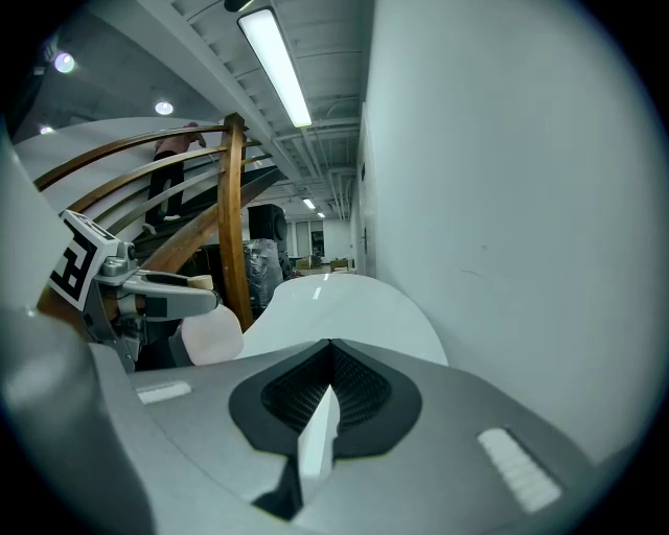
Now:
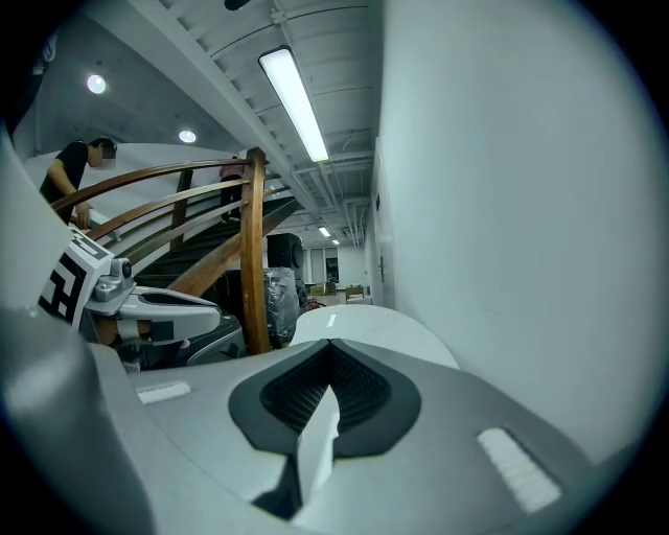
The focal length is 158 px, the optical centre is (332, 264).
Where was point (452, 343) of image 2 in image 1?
[430, 309]
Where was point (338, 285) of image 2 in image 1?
[323, 259]
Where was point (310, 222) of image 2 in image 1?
[294, 193]
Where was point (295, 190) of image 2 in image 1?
[277, 158]
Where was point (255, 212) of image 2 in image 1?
[233, 181]
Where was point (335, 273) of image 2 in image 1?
[320, 246]
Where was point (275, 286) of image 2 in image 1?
[256, 258]
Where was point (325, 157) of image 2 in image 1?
[308, 122]
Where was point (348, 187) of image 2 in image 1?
[333, 156]
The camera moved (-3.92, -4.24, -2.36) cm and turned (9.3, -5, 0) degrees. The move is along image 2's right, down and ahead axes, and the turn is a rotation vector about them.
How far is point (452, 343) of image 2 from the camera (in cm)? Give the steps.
Same point in image 1: (430, 309)
Lens distortion: too large to triangulate
Depth by eye ≈ 37.1 cm
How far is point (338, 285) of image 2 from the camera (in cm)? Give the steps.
Same point in image 1: (323, 259)
Lens distortion: small
Corrected for the turn = (323, 259) rotated by (-9.3, 5, 0) degrees = (337, 285)
Shift in x = 337 − 338 = -1 px, too small to triangulate
Depth by eye ≈ 435.9 cm
